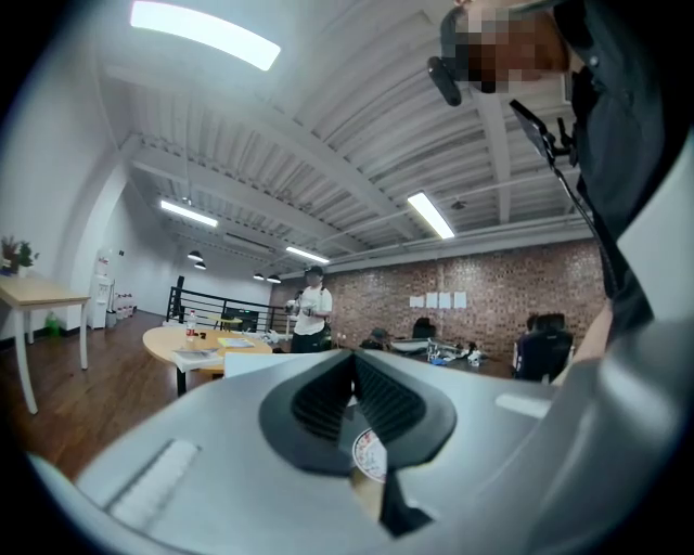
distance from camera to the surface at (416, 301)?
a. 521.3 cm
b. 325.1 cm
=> b.
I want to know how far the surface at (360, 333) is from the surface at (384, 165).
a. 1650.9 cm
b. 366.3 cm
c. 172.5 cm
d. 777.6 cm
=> b.
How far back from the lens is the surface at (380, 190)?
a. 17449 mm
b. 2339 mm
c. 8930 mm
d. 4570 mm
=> b.
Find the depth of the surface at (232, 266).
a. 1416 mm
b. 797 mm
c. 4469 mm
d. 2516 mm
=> c.
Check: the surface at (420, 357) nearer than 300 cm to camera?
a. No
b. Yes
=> b.
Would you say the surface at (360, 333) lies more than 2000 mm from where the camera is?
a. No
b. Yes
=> b.
